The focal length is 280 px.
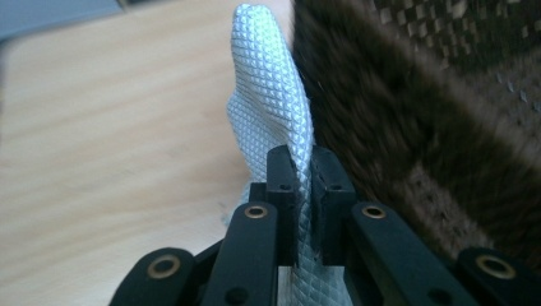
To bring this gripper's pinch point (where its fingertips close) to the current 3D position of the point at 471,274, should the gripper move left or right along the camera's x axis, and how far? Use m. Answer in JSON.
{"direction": "right", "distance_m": 0.030}

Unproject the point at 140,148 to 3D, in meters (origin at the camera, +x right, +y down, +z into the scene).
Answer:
(-0.100, -0.004, 0.213)

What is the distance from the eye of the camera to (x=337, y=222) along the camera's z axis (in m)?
0.08

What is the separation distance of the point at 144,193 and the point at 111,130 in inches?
2.69

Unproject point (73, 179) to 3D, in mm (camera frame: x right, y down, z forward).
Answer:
(-144, 19, 201)

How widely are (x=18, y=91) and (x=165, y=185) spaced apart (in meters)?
0.18

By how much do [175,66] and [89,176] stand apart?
0.12 metres

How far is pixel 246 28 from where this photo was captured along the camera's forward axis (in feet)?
0.36

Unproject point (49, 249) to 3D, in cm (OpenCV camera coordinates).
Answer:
(-14.1, 6.1, 17.5)

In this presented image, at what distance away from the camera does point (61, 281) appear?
165 mm

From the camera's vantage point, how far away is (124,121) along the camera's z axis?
22.8 cm

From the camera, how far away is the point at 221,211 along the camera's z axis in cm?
18.6

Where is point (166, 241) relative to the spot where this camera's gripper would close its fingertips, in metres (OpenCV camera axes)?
(-0.076, 0.049, 0.063)

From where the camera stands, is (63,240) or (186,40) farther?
(186,40)

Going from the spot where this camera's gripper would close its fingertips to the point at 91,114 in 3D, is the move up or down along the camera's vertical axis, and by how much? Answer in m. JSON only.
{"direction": "up", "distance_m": 0.041}

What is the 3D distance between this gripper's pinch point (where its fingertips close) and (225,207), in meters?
0.09

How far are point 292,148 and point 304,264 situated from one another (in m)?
0.04

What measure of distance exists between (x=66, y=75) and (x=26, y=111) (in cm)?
4.7

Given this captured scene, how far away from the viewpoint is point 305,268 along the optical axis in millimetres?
89

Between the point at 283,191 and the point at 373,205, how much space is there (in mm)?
24

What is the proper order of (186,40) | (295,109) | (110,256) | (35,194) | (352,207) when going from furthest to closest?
(186,40), (35,194), (110,256), (295,109), (352,207)

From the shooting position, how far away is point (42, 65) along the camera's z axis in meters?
0.27

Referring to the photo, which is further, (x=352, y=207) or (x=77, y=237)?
(x=77, y=237)

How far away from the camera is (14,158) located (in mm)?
211

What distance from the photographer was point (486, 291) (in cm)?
5.1

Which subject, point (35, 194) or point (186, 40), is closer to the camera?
point (35, 194)

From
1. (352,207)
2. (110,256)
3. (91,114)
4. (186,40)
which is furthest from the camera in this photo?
(186,40)
